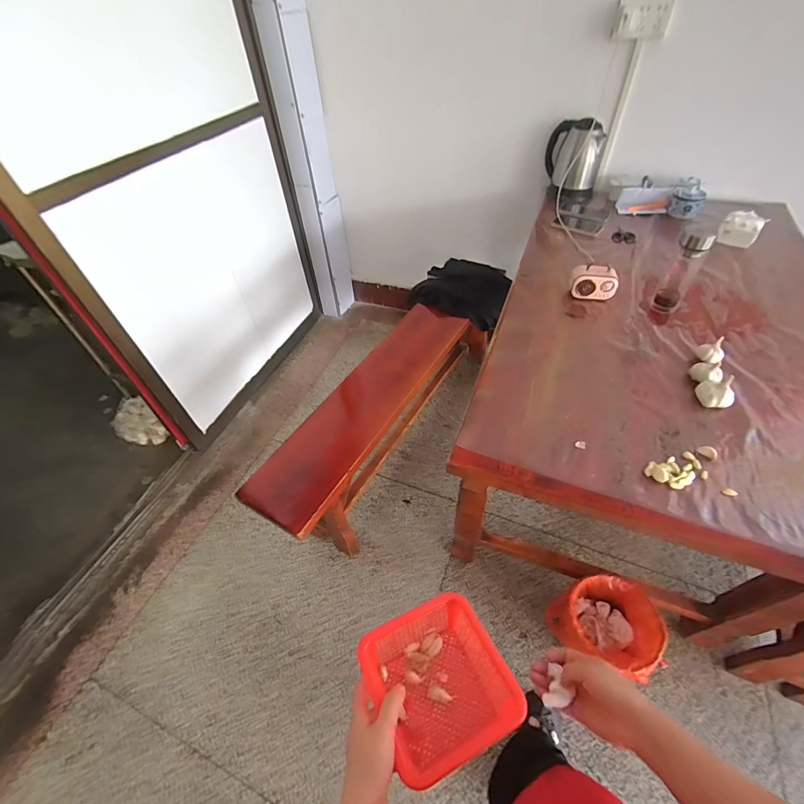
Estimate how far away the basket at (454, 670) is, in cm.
42.4
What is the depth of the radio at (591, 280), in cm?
99.9
